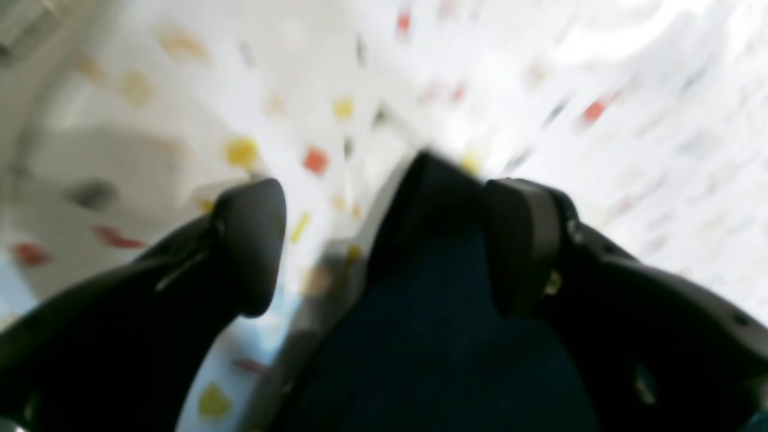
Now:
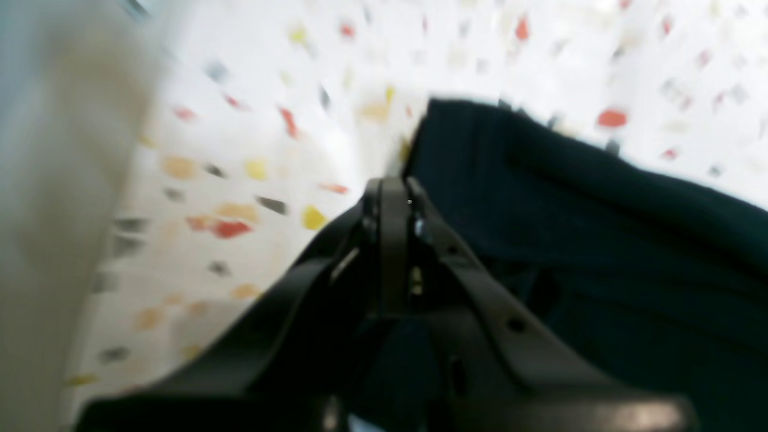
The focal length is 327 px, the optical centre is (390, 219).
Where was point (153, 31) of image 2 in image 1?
out of view
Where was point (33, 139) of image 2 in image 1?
out of view
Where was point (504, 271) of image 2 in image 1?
out of view
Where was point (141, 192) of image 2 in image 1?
out of view
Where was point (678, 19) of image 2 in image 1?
[667, 236]
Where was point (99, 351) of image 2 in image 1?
out of view
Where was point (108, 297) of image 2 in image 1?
out of view
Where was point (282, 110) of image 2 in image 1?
hidden
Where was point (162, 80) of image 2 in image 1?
out of view
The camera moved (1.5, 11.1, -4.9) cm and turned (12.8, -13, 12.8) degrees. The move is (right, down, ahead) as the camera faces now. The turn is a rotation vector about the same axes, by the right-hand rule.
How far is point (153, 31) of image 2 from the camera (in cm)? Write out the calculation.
Match in image 1: out of view, so can't triangulate
Estimated depth ≈ 17.2 cm
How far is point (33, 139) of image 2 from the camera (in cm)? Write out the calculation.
Match in image 1: out of view, so can't triangulate
Estimated depth ≈ 16.5 cm
